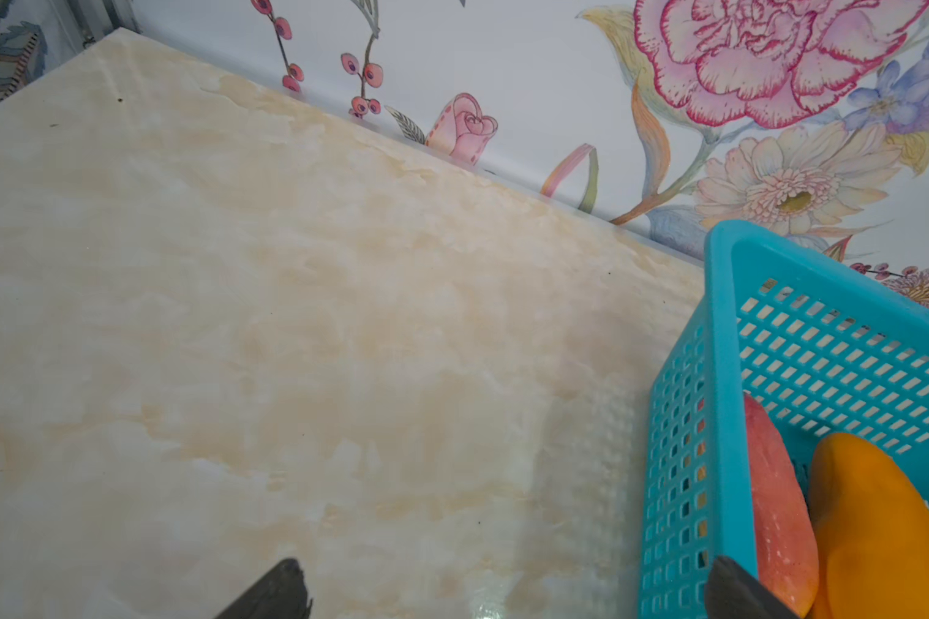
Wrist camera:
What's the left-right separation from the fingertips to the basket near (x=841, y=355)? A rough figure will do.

right: 20 cm

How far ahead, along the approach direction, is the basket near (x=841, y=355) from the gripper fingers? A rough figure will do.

~15 cm

